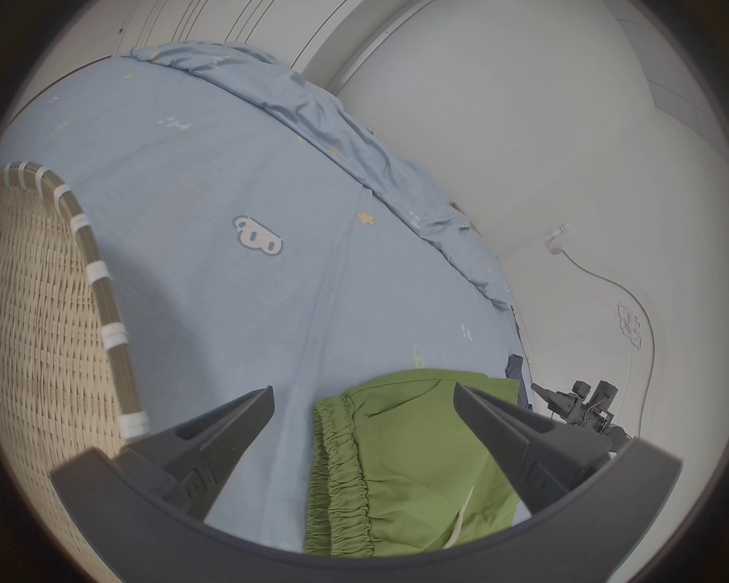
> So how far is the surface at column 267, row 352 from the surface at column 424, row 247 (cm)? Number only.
39.5
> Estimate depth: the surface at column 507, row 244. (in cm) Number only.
122.2
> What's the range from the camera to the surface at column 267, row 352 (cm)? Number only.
12.9
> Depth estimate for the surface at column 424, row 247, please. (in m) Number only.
0.434
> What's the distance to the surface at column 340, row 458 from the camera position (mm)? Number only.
105
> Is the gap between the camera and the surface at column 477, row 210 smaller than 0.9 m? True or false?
false
